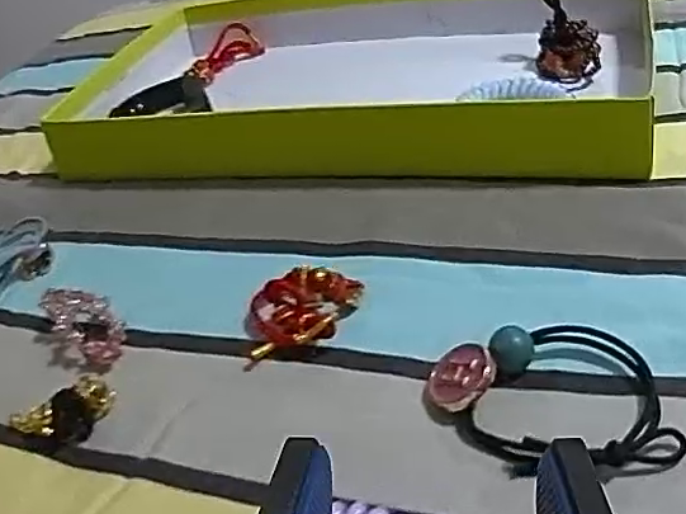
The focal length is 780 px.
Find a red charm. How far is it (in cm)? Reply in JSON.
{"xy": [465, 368], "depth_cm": 21.2}
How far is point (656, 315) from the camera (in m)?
0.228
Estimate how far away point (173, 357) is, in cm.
24.4
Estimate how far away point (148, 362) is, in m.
0.244
